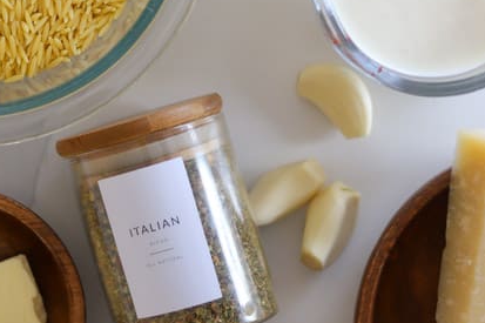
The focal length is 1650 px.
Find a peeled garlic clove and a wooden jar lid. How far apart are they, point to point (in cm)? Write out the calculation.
Peeled garlic clove: pixel (329, 224), depth ≈ 58.2 cm
Wooden jar lid: pixel (141, 126), depth ≈ 54.3 cm
Offset in the image plane ≈ 7.6 cm
Depth offset = 58.2 - 54.3 = 3.9 cm
Straight-line distance = √(offset in the image plane² + depth offset²) = √(7.6² + 3.9²) = 8.5 cm
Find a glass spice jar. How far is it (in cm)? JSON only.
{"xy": [170, 227], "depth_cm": 54.4}
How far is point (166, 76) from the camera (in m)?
0.591
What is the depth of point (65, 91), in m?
0.554
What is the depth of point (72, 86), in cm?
55.5
